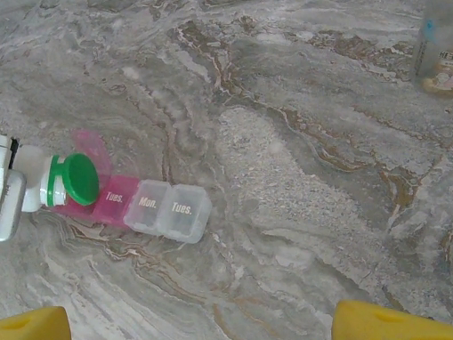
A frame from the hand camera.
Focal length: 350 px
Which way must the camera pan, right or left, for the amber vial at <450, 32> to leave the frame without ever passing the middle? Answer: Left
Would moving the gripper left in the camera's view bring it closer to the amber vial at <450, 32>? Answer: No
